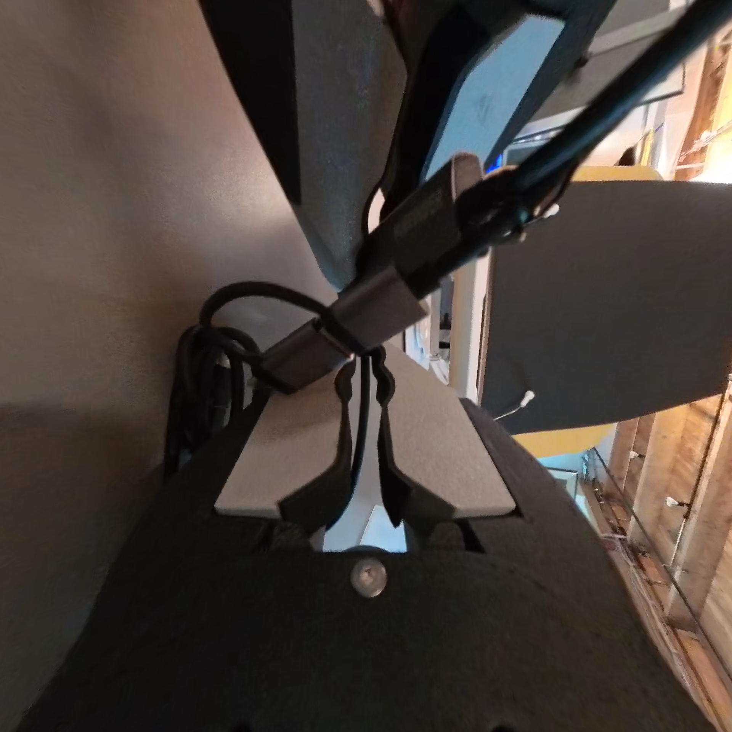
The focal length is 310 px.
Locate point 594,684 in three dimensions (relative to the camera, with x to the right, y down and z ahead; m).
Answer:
(0.030, 0.041, 0.040)

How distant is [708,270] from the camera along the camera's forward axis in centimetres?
38.1

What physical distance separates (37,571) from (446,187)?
14.0 cm

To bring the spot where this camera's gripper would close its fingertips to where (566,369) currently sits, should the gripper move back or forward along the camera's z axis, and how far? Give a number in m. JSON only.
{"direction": "forward", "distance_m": 0.222}

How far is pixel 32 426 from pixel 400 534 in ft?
1.02

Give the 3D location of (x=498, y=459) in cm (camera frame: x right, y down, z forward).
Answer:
(3.2, 2.3, 7.5)

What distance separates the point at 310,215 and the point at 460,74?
0.05 metres

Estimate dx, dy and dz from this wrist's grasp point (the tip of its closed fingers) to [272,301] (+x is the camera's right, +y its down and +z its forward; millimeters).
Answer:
(-48, -19, 7)

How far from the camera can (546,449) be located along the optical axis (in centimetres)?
41.4

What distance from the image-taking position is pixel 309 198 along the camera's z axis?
0.272 feet

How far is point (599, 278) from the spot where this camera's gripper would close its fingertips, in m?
0.34

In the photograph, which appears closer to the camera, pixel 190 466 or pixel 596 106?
pixel 596 106

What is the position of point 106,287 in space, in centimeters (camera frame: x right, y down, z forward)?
(-7.7, -2.3, 9.1)

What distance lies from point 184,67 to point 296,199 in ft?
0.26

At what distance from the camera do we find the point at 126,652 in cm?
4.2

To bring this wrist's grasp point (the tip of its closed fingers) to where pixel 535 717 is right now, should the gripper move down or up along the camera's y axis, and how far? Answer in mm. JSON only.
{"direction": "down", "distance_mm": 57}

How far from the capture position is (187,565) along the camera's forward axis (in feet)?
0.18

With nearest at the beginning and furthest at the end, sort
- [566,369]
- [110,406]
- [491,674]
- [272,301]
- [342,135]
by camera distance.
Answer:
[491,674]
[342,135]
[110,406]
[272,301]
[566,369]

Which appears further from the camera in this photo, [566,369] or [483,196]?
[566,369]

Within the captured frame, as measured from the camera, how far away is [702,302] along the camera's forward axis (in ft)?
1.30

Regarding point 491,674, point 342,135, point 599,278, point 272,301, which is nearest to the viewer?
point 491,674

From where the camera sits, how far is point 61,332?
82mm

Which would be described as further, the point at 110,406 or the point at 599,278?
the point at 599,278

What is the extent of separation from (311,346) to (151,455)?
7.5cm

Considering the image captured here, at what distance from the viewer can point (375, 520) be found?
1.078ft

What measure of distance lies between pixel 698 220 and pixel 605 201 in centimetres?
13.6

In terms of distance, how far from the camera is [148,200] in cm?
10.0
